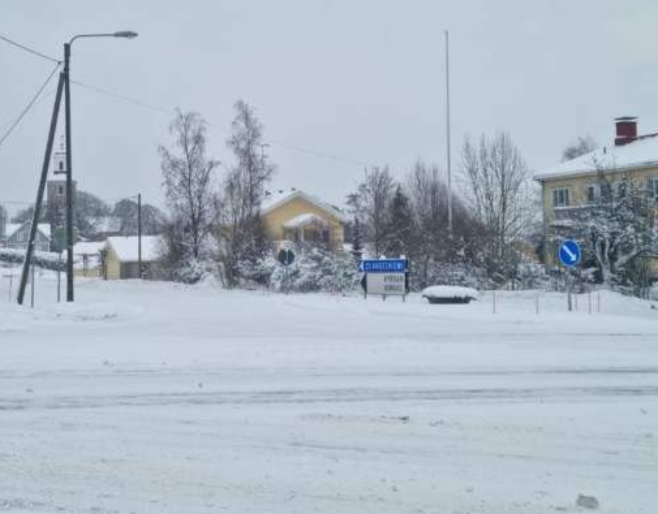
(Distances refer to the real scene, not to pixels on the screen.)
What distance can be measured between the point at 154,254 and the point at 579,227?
42761 mm

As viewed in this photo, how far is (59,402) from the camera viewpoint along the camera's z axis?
1020 cm

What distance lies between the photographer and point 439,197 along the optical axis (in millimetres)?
60354

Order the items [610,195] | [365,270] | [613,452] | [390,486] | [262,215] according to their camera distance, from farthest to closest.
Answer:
1. [262,215]
2. [610,195]
3. [365,270]
4. [613,452]
5. [390,486]

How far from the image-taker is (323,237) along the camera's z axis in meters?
72.0

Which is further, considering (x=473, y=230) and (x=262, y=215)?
(x=262, y=215)

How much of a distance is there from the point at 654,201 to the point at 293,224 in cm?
3429

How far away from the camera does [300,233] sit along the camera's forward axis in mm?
72230

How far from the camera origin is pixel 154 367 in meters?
13.6

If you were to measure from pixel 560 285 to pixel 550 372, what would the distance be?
93.4ft

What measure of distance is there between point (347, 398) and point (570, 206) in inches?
1790

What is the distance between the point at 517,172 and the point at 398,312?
80.7 feet

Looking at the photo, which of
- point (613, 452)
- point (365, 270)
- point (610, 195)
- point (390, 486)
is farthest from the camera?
point (610, 195)

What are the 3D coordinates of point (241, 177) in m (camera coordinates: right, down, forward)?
(-5.93, -5.39, 56.29)

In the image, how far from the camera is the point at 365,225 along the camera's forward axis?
50.4 metres

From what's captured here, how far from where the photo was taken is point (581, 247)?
138ft

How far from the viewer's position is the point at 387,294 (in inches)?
1362

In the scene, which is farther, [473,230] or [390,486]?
[473,230]

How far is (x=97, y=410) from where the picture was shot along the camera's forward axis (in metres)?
9.75

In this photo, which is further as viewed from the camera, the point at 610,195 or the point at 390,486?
the point at 610,195

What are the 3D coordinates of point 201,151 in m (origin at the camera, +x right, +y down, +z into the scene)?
(-9.05, -7.47, 58.41)

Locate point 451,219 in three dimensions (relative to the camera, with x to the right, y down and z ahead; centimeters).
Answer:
(660, -214, 4700)

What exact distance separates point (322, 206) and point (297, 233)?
781 centimetres
